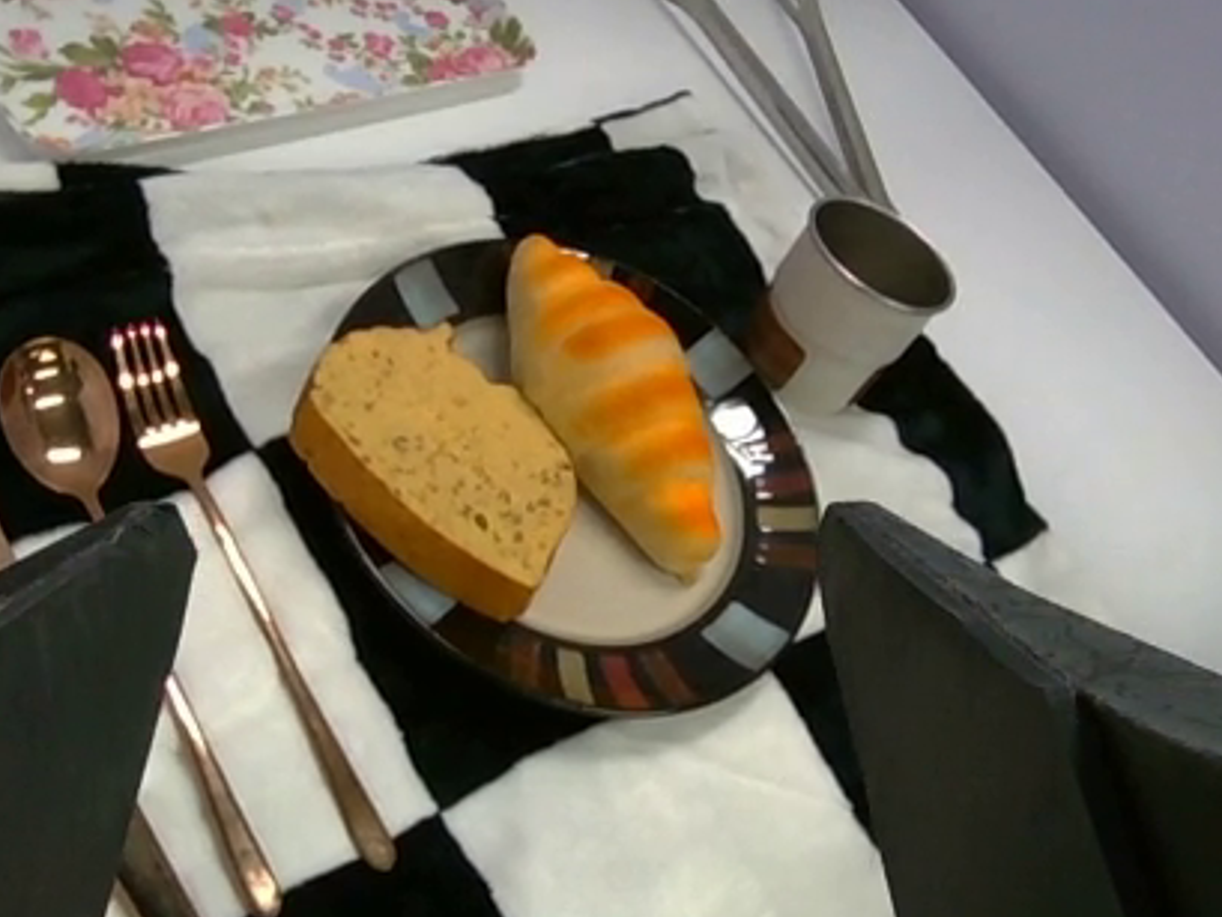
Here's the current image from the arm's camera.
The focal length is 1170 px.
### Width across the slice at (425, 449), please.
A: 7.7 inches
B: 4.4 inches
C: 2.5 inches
B: 4.4 inches

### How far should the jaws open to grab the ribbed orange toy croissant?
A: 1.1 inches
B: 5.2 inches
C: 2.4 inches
C: 2.4 inches

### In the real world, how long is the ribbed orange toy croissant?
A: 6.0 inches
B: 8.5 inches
A: 6.0 inches

